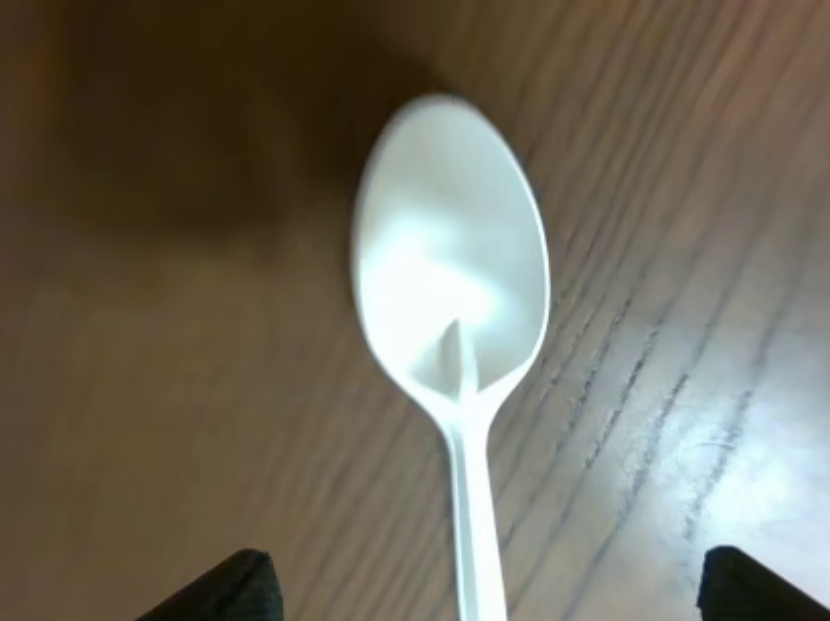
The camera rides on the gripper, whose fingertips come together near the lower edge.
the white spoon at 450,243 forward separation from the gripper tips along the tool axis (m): 0.055
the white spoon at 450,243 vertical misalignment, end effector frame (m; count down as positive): -0.039
